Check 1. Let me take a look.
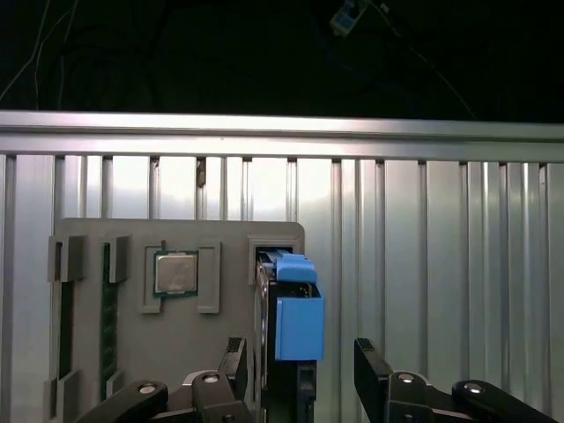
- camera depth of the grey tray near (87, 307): 0.29 meters
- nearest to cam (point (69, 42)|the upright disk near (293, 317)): the upright disk near (293, 317)
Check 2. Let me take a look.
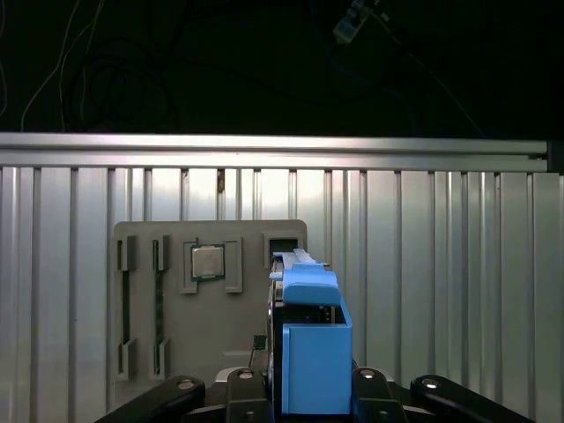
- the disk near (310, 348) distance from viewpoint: 0.10 meters
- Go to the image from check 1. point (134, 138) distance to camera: 0.30 meters
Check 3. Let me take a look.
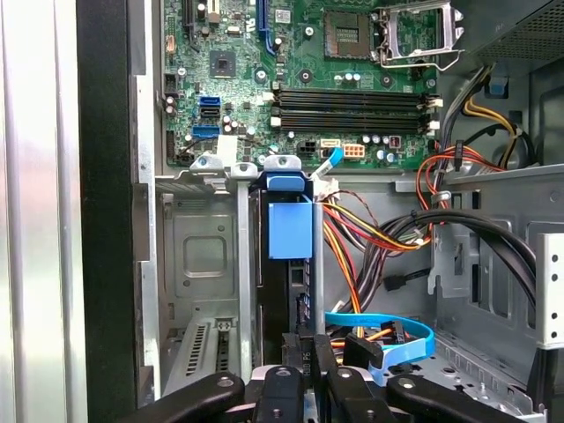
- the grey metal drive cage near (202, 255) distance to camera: 0.31 meters
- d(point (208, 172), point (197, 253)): 0.16 meters
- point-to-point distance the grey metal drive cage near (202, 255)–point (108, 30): 0.21 meters
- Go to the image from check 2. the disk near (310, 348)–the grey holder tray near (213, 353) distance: 0.30 meters
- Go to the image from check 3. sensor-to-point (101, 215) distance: 0.14 meters
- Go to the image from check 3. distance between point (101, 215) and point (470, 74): 0.35 meters
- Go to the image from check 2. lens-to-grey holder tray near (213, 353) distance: 0.37 meters
